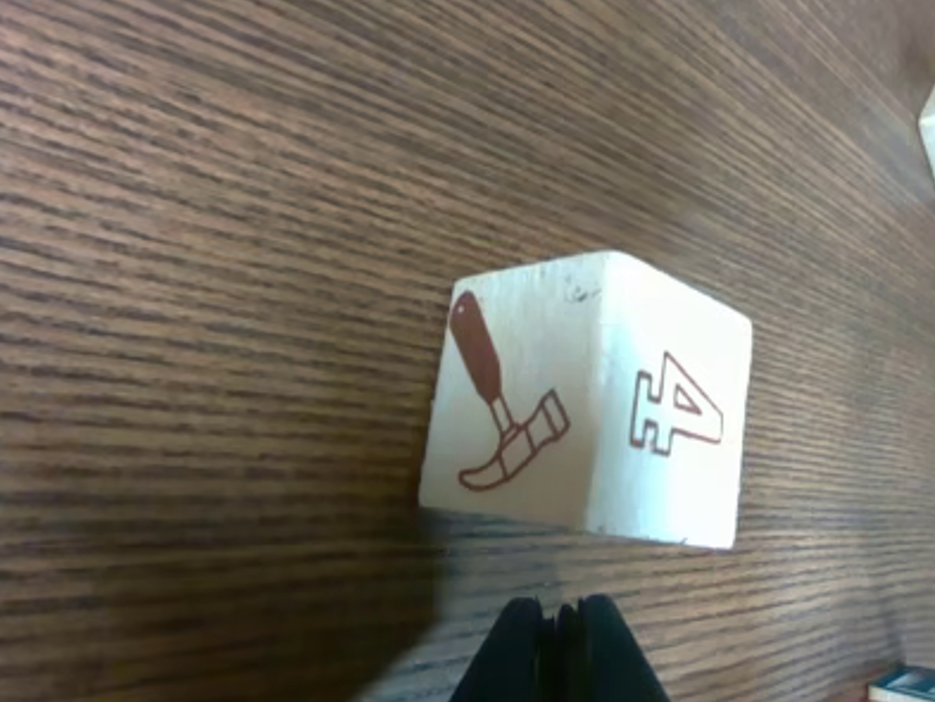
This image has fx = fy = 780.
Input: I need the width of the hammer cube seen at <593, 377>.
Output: Approximately 39mm.
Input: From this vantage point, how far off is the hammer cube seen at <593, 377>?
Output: Approximately 82mm.
